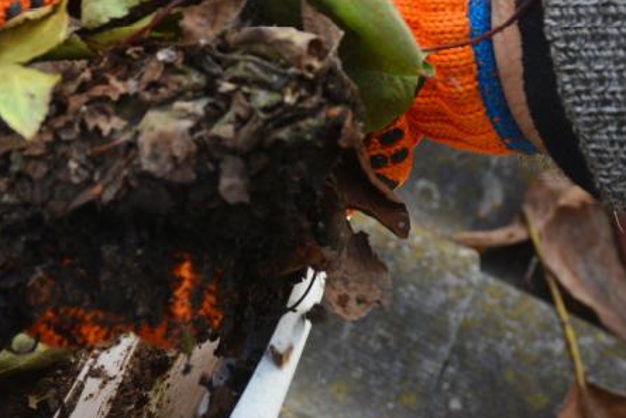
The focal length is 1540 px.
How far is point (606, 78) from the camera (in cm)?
33.3
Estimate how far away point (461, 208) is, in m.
0.567
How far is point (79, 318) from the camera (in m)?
0.305
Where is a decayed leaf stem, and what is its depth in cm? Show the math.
Pixel: (557, 302)
Opposite edges: (525, 208), (584, 387)
Span in pixels = √((584 - 525)² + (387 - 208)²) = 188 px
True span ≈ 6.2 cm
Depth = focal length × true span / span in pixels = 1540 × 6.2 / 188 = 50.8 cm
